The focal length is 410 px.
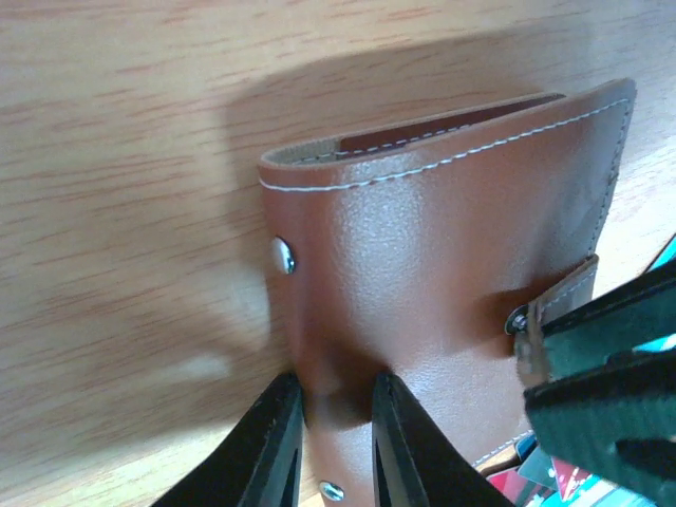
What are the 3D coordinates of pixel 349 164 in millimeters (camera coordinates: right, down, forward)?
(2, -13, 62)

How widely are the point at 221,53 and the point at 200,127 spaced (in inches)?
0.44

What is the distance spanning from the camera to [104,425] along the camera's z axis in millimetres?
78

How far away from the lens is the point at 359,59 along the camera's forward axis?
0.070 m

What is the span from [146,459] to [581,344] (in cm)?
10.0

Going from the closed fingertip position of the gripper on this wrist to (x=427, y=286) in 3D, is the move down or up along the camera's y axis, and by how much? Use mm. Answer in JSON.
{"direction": "up", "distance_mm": 27}

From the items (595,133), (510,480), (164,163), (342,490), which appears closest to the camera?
(164,163)

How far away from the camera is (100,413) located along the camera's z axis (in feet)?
0.250

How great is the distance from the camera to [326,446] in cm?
9.8

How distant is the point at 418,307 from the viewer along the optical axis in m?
0.084

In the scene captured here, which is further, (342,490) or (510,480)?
(510,480)

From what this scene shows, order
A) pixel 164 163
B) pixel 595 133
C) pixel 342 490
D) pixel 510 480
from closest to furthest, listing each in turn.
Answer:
pixel 164 163, pixel 595 133, pixel 342 490, pixel 510 480

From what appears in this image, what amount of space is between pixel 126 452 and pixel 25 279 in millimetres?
43

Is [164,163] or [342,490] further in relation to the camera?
[342,490]

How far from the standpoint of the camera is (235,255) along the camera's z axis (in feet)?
0.246

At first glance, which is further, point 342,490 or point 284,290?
point 342,490

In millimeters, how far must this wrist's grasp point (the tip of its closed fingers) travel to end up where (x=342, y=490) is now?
35

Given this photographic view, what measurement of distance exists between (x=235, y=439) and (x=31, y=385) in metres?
0.036

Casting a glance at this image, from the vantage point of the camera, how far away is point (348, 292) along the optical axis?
74 mm

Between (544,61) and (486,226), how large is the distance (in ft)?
0.130

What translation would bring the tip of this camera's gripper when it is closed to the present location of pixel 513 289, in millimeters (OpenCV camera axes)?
(41, -25, 0)

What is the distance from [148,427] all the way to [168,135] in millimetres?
58

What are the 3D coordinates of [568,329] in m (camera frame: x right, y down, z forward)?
(0.054, 0.018, 0.095)

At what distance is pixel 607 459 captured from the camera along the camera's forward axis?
3.04 inches

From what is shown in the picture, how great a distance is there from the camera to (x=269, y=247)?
7.6cm

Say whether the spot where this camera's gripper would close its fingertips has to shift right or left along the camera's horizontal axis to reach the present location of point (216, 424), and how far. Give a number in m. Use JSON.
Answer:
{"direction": "left", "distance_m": 0.027}

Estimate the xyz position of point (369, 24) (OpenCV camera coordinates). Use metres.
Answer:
(0.006, -0.037, 0.068)
